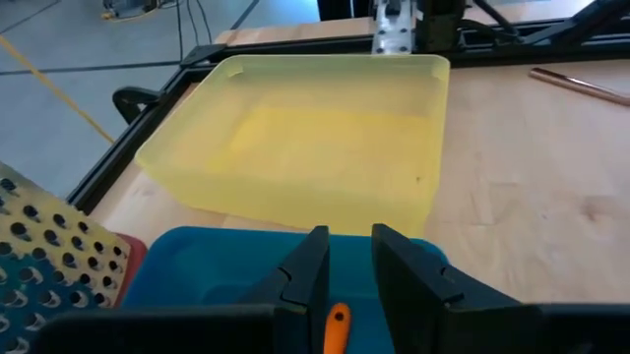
The camera's distance to the orange utensil near (338, 325) comes out to 21.3 cm.
The camera's distance to point (33, 97) comes out to 243.7 cm.
The camera's distance to point (526, 126) comes out to 31.3 cm.
The camera's distance to point (585, 128) comes out to 29.8 cm.
The camera's distance to point (16, 178) comes out to 18.1 cm.
The camera's distance to point (274, 103) comes out to 40.9 cm.
The distance from the camera to point (293, 262) is 7.6 cm.
